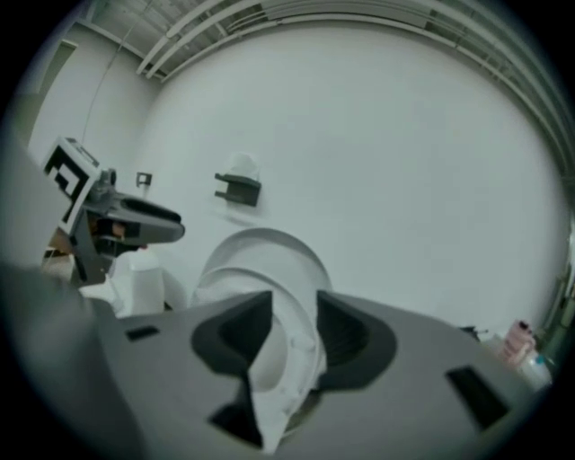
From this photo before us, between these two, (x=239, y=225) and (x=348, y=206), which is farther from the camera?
(x=239, y=225)

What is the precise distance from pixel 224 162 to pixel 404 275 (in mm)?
895

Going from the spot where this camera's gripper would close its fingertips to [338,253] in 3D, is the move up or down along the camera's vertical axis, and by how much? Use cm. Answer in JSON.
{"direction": "down", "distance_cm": 4.2}

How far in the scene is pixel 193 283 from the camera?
669 mm

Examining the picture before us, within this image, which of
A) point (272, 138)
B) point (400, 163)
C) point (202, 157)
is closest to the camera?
point (400, 163)

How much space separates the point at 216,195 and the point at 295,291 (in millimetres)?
453

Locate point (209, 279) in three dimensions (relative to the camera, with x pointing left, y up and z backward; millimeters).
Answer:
(187, -124, -275)

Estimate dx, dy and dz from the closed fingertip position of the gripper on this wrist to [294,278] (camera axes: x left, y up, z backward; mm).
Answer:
(-16, -70, -199)

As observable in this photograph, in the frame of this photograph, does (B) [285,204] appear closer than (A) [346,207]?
No

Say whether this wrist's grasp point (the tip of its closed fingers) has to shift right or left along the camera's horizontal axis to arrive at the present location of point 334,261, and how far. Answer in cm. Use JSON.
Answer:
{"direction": "right", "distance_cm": 16.2}

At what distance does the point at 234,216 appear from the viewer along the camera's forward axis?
56.3 centimetres

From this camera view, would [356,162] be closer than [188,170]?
Yes

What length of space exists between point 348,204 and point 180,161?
3.311ft

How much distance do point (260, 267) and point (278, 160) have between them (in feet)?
1.321

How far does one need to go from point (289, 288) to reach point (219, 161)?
0.646m

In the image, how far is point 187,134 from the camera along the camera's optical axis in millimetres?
668

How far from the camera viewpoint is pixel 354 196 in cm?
42.9

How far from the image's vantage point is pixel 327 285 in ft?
0.890

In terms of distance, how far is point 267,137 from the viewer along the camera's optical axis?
50.9 centimetres

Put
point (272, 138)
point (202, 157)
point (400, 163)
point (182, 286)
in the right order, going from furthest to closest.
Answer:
point (182, 286), point (202, 157), point (272, 138), point (400, 163)

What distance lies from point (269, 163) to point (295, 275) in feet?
1.405

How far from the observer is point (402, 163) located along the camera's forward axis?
374 mm

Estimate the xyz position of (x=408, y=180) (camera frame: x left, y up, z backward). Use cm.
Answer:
(-41.4, 16.4, -37.1)

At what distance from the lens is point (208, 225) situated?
23.93 inches

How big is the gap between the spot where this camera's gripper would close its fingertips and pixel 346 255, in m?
0.394

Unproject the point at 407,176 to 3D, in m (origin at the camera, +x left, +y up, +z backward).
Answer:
(-0.412, 0.177, -0.372)

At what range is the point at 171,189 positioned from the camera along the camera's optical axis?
71.2 centimetres
